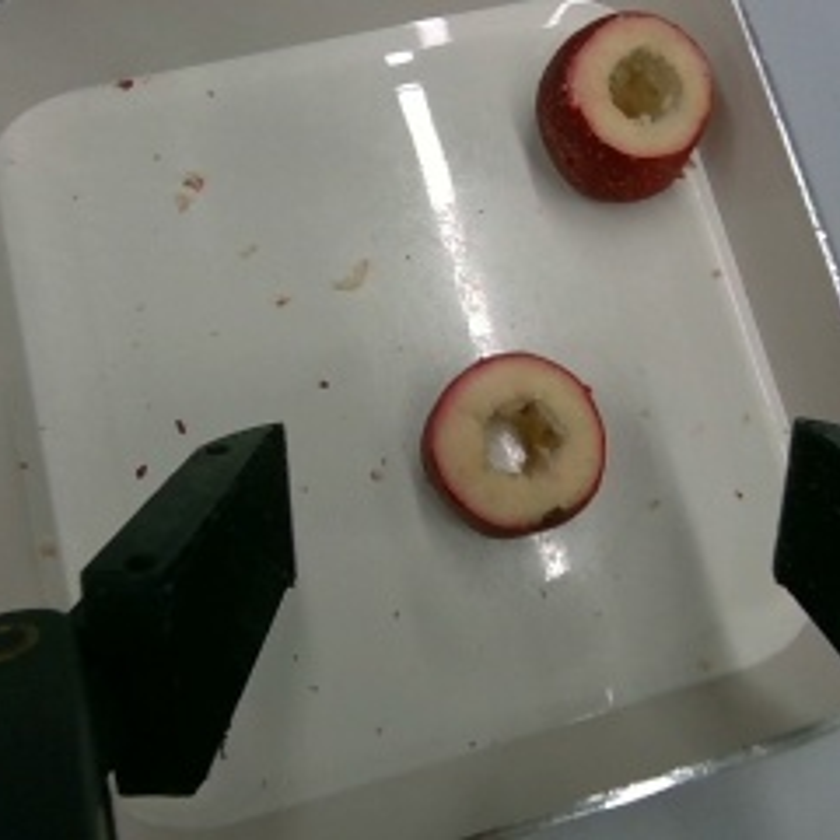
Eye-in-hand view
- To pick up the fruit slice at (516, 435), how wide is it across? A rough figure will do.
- About 3 cm
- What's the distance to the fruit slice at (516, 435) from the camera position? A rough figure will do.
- About 12 cm
